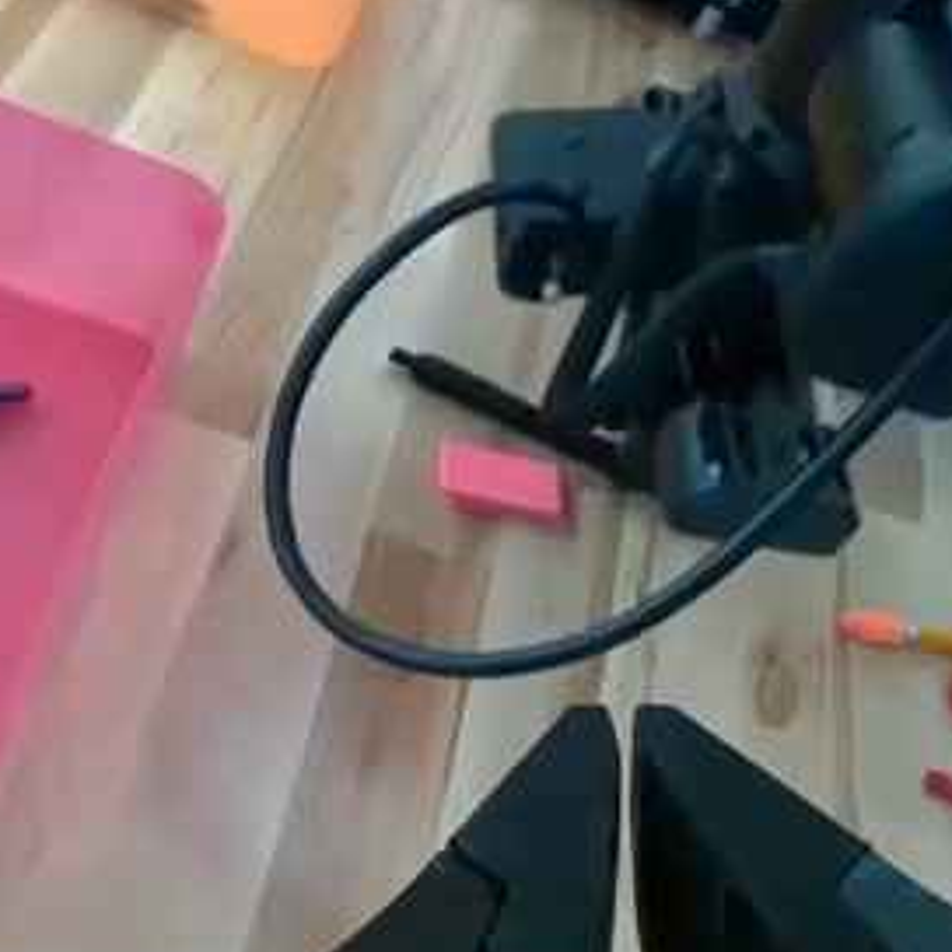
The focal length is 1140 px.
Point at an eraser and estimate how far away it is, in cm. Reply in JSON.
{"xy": [502, 481], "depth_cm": 40.5}
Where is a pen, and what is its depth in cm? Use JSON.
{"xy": [456, 383], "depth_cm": 41.9}
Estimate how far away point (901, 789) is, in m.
0.40
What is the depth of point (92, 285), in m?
0.38
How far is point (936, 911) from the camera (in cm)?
6.7
